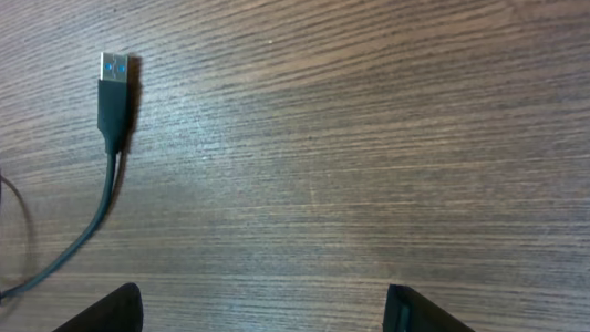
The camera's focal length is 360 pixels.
How far does the spot at (147, 93) lie from the point of view of this shot? Approximately 0.172 metres
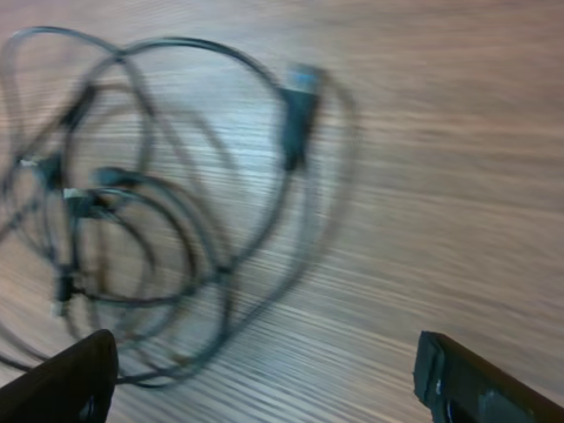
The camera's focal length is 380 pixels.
How far does the spot at (125, 329) lie from the point of view of this shot? Approximately 0.254 metres
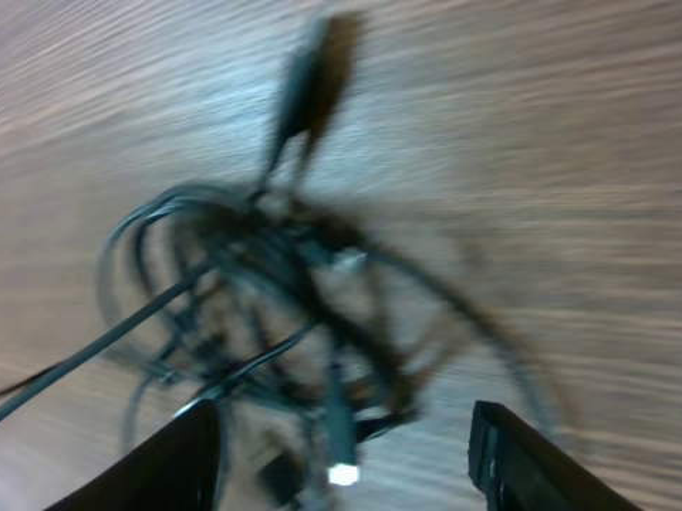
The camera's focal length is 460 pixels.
How far does the spot at (553, 152) lie from the point of view of this shot? Approximately 0.116 metres
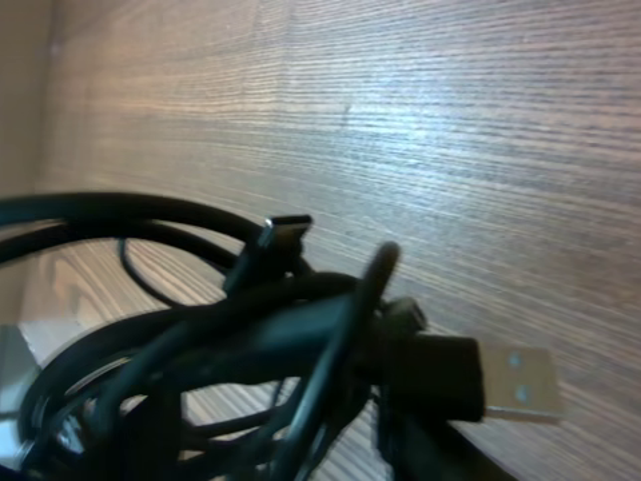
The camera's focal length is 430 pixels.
How far does the spot at (489, 154) lie from the point of view of this shot? Approximately 0.183 metres
